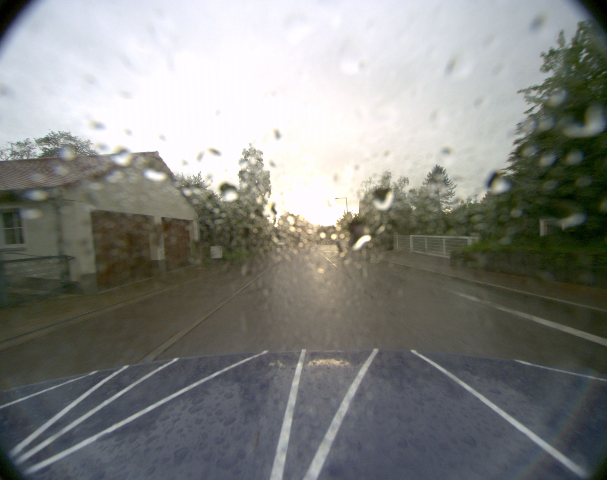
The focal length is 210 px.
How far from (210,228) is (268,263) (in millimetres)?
4720

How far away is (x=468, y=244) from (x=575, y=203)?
17.3 feet

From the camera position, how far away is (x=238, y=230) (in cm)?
1543

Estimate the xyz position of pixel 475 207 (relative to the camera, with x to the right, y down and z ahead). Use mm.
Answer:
(21881, -4441, 27246)

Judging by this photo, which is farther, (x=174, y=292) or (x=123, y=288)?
(x=123, y=288)

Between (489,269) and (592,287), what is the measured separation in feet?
9.66

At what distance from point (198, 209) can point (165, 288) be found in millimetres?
6665

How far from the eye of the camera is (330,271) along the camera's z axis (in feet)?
37.4

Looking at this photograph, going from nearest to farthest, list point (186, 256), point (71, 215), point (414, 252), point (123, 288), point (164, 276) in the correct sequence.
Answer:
point (71, 215)
point (123, 288)
point (164, 276)
point (186, 256)
point (414, 252)

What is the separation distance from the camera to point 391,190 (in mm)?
31701

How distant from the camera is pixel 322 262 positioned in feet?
53.2

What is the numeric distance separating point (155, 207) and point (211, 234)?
17.1 feet

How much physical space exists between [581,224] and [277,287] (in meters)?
9.82

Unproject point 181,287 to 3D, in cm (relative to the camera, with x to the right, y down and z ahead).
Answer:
(-471, 173, 816)

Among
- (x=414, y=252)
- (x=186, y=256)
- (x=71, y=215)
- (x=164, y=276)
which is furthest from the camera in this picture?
(x=414, y=252)

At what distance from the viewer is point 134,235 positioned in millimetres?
8969

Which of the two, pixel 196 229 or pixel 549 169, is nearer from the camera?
pixel 549 169

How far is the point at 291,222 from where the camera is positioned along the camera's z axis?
209 feet

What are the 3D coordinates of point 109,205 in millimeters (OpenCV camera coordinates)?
(-6878, -1310, 7531)

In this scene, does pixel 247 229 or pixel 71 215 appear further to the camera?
pixel 247 229

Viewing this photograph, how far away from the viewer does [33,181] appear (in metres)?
6.65

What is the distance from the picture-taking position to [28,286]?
6.09 meters

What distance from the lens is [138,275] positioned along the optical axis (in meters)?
9.05
